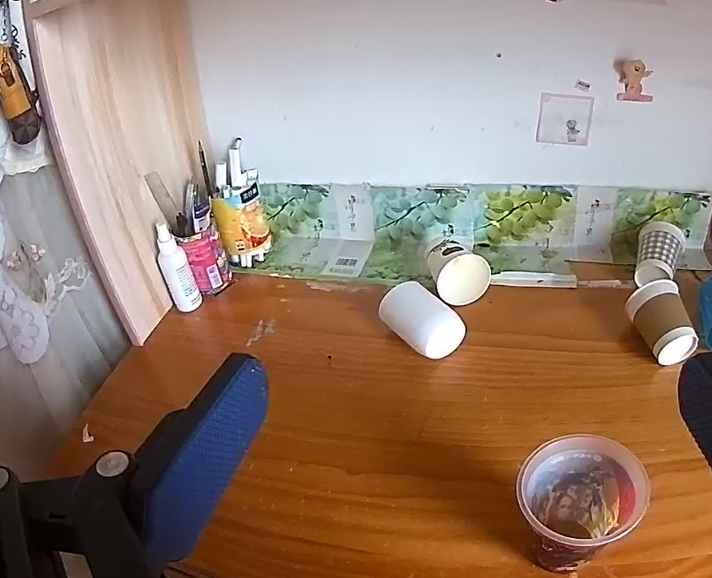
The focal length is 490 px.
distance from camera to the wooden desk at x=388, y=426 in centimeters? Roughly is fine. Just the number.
50

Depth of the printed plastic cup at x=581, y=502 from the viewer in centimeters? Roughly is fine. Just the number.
35

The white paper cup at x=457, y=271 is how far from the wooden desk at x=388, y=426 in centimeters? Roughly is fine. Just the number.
22

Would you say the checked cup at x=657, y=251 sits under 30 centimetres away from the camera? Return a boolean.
False

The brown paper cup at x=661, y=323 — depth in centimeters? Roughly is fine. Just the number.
47

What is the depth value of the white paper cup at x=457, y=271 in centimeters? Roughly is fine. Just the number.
60

